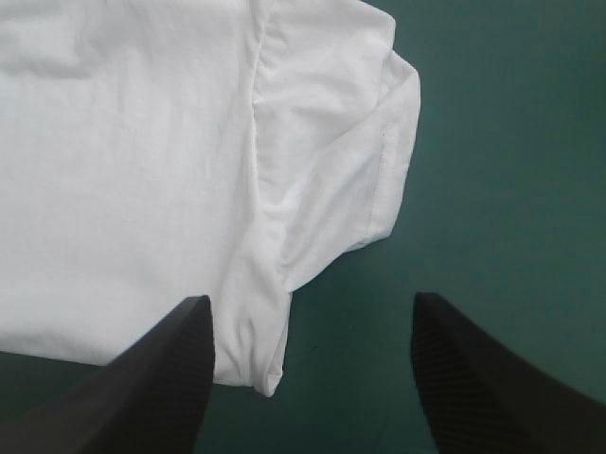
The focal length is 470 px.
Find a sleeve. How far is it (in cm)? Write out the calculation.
Position in the image: (335, 95)
Edge pixels: (255, 145), (412, 145)
Span in the image = 412 - 255 = 157 px
True span: about 9.7 cm
Distance from the camera = focal length * true span / span in the image = 470 * 9.7 / 157 = 29.0 cm
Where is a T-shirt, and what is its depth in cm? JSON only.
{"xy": [196, 147], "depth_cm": 30.3}
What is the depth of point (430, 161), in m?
0.305
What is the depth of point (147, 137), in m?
0.308
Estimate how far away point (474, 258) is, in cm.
29.8
